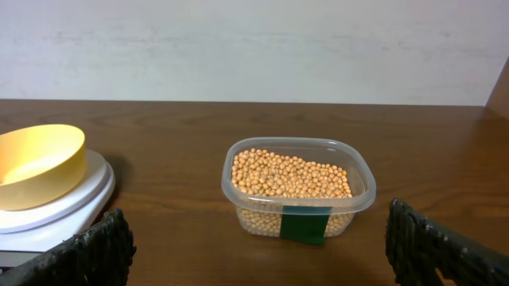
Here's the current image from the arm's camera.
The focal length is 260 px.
Q: Is the white scale located at column 36, row 229 down or up from the small pale yellow bowl located at column 43, row 161 as it appears in the image?
A: Down
Q: Judging by the picture, is the gripper right of the white scale located at column 36, row 229 or left of it?
A: Right
Q: Is the small pale yellow bowl located at column 43, row 161 currently to the right of your hand? (Y/N)
A: N
